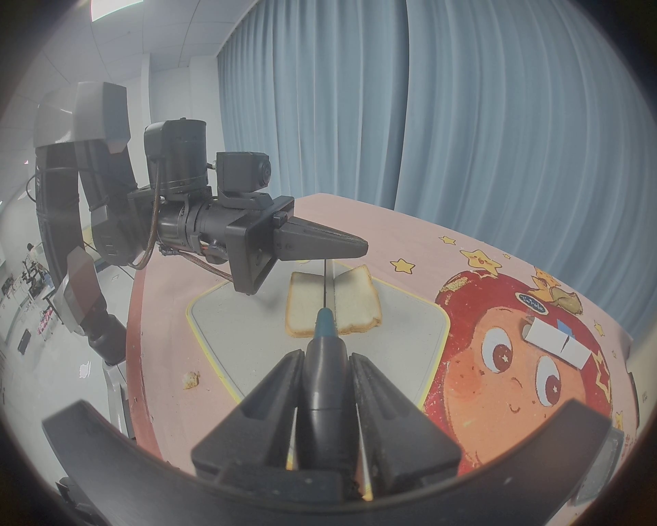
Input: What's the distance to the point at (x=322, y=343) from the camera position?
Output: 0.08 metres
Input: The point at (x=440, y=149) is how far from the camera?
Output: 0.64 metres
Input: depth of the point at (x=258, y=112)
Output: 1.40 metres
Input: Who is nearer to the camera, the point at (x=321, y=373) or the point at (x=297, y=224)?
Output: the point at (x=321, y=373)
